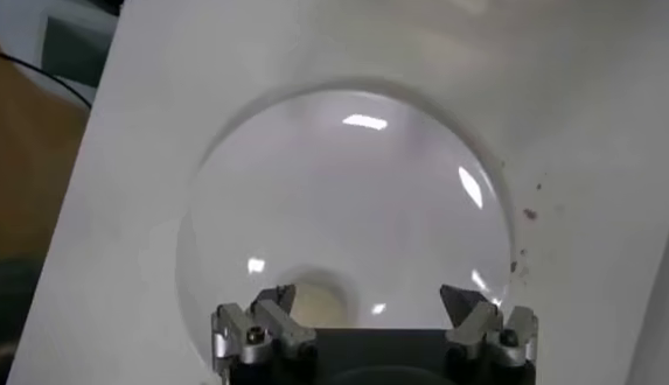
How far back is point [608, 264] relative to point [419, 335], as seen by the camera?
Approx. 223 millimetres

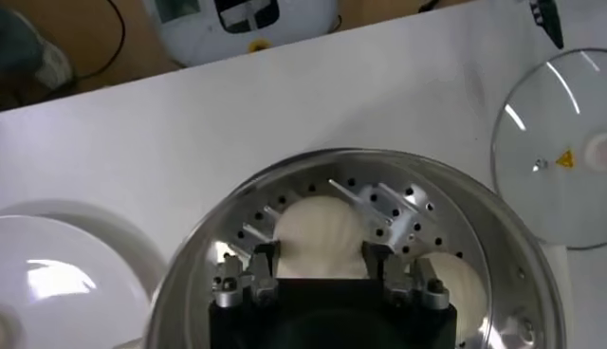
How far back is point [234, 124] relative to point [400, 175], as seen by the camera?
Approx. 136 millimetres

